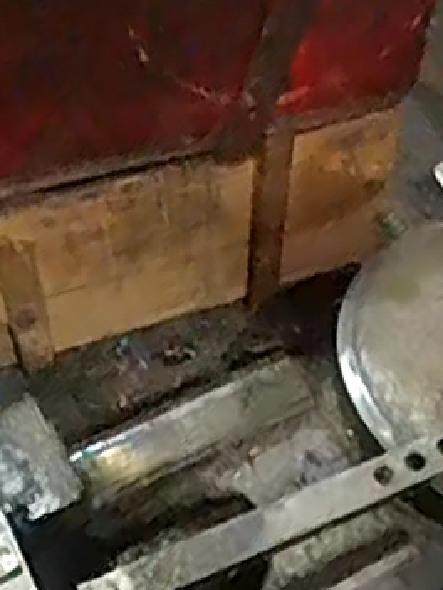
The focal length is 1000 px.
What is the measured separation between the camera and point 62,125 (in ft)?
1.811

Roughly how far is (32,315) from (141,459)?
16.5 cm

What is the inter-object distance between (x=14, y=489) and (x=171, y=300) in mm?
250

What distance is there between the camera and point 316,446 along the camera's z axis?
557mm

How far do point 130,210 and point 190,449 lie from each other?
164 mm

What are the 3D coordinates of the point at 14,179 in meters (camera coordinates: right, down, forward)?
(-0.120, -0.067, 0.570)

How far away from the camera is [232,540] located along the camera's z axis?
46.9 cm

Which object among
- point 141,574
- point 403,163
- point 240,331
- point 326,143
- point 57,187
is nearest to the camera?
point 141,574

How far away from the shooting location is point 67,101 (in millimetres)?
540

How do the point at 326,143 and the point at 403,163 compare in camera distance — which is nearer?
the point at 326,143

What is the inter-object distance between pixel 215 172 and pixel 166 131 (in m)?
0.054

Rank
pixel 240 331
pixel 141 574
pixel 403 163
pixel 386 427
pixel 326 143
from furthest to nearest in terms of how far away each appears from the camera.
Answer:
1. pixel 403 163
2. pixel 240 331
3. pixel 326 143
4. pixel 386 427
5. pixel 141 574

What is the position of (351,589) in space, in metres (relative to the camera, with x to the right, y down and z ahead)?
(0.061, 0.137, 0.480)

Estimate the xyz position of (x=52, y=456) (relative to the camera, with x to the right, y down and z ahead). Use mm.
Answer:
(-85, 80, 508)

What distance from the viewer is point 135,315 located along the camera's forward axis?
2.345 feet

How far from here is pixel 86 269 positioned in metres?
0.649

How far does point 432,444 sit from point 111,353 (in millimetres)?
285

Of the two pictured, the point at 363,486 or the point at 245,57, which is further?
the point at 245,57

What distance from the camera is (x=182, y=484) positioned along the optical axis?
54.3cm

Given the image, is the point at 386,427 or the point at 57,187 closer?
the point at 386,427

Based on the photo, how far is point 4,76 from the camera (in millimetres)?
512

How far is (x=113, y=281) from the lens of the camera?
671 millimetres

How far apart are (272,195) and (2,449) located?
0.249m
